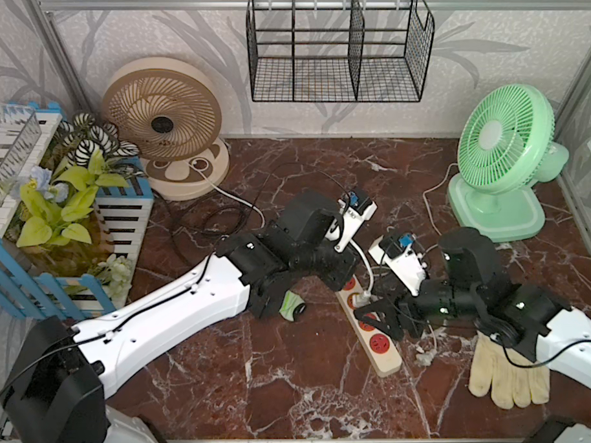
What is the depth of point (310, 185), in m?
1.14
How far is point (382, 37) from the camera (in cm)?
105.9
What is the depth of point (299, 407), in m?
0.82
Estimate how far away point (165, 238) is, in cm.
103.9
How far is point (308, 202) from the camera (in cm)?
59.7
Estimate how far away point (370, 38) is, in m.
1.06
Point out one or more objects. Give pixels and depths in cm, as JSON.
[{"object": "beige desk fan", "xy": [167, 112], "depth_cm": 93.8}, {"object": "blue white wooden crate", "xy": [42, 222], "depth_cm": 75.6}, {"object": "green potted plant", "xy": [54, 204], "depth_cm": 81.4}]
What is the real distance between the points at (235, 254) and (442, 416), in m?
0.51
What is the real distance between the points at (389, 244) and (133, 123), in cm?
57.7
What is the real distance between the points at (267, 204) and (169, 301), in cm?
61.3
